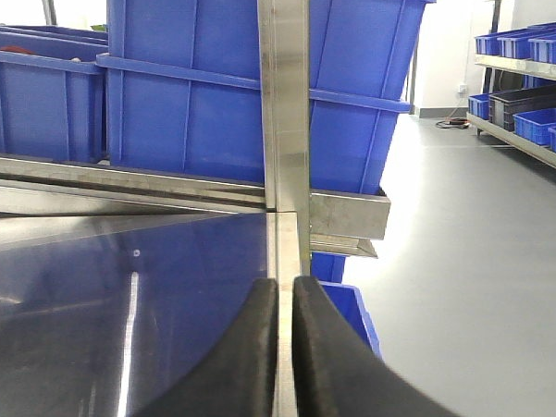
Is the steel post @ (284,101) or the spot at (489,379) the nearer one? The steel post @ (284,101).
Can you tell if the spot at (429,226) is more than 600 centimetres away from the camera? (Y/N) N.
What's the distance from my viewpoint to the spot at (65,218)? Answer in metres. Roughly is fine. 0.66 metres.
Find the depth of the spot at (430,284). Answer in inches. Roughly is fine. 76 inches.
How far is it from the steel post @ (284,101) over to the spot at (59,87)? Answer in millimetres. 358 millimetres.
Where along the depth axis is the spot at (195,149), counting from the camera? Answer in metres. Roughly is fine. 0.73 metres.
